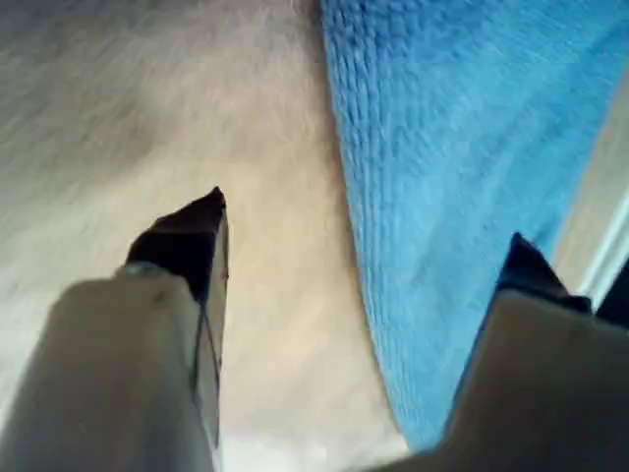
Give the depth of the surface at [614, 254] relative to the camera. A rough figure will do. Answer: 20 inches
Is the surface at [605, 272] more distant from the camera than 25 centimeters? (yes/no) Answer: yes
